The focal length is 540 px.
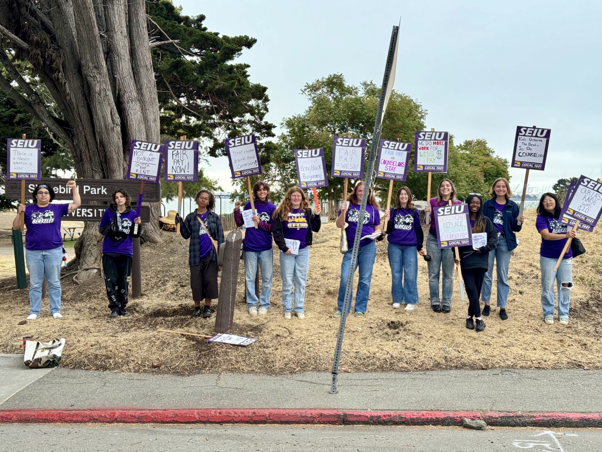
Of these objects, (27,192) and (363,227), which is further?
(27,192)

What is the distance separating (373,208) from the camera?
306 inches

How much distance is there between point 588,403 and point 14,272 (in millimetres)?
13744

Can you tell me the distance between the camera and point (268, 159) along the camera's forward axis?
2108 centimetres

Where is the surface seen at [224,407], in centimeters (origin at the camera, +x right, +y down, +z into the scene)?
(-69, 163, 488)

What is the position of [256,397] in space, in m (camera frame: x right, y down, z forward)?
(-0.41, 1.61, 5.09)

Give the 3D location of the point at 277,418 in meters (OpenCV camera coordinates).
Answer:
(-0.21, 1.68, 4.75)

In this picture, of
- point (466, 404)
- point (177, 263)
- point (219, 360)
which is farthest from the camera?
point (177, 263)

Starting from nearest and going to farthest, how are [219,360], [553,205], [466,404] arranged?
[466,404] → [219,360] → [553,205]

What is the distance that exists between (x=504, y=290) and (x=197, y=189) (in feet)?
116

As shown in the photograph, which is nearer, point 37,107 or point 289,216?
point 289,216

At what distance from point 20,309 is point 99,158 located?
12.3ft

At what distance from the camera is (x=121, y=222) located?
7773mm

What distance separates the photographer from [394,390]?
5.31 m

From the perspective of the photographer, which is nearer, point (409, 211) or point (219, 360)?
point (219, 360)

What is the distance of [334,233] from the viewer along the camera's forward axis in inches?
574

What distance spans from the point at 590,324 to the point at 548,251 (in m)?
1.27

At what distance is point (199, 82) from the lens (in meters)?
16.2

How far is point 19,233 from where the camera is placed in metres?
9.09

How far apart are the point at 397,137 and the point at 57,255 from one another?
67.7 feet

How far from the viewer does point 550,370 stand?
590 cm

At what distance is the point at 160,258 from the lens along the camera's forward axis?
37.1ft

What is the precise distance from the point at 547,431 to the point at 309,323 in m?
3.45
